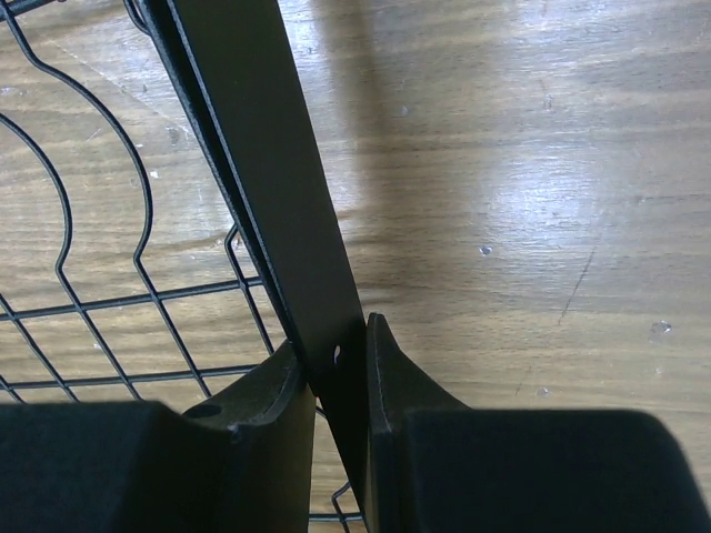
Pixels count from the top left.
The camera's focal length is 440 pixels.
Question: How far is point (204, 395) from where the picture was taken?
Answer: 21.0 cm.

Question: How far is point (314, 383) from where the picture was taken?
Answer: 10.6 cm.

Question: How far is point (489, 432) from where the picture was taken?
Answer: 3.2 cm.

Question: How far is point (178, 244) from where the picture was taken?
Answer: 17.0 cm.

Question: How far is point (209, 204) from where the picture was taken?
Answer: 15.8 cm.

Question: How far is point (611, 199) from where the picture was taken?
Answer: 13.2 cm.

